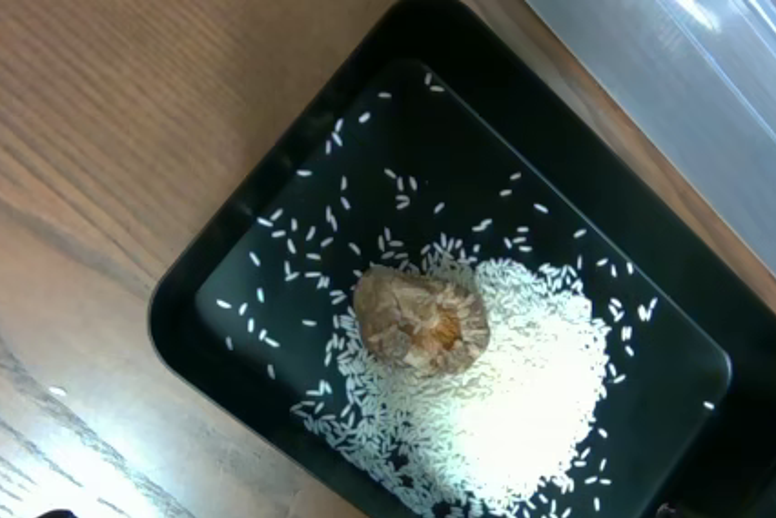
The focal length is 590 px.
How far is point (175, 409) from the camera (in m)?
0.261
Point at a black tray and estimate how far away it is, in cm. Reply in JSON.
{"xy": [461, 134], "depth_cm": 28.3}
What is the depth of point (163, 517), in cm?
26.2
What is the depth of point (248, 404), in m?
0.261
